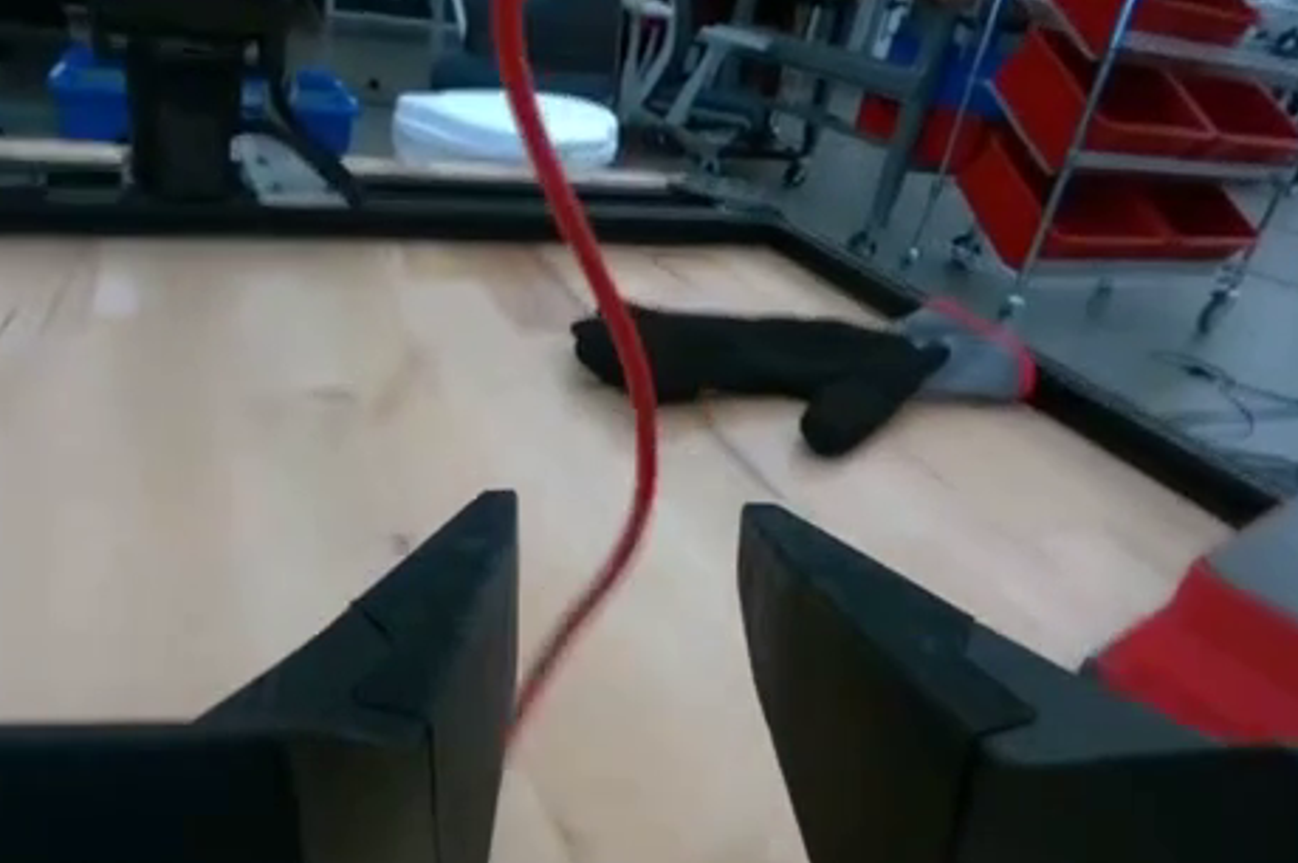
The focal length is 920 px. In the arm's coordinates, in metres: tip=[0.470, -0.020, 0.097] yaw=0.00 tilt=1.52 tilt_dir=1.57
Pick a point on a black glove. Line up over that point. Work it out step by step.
Black glove: pixel (831, 362)
Where the gripper would land: below the image
Offset right in the image ≈ 0.125 m
Offset up in the image ≈ 0.288 m
Image right, in the arm's axes = (cos(yaw), sin(yaw)) = (cos(0.00), sin(0.00)) = (1.000, 0.000)
Image up, in the arm's axes = (-sin(yaw), cos(yaw)) = (0.000, 1.000)
Move = offset right × image right + offset up × image up = 0.125 × (1.000, 0.000) + 0.288 × (0.000, 1.000) = (0.125, 0.288) m
New position = tip + move = (0.470, -0.020) + (0.125, 0.288) = (0.595, 0.268) m
Length of the move = √(0.125² + 0.288²) = 0.314 m
Lined up before moving (within 0.02 m)? 0.314 ≥ 0.02, so no
